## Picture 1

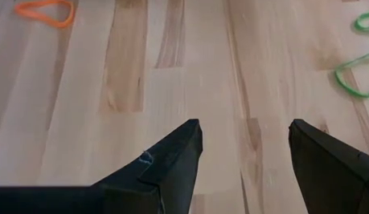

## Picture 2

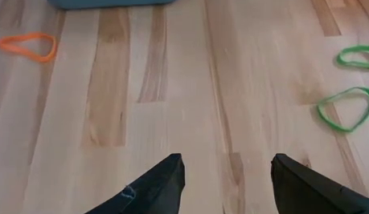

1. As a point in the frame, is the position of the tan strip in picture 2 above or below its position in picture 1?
below
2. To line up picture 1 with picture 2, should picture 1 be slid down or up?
down
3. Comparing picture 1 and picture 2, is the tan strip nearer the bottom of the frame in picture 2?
yes
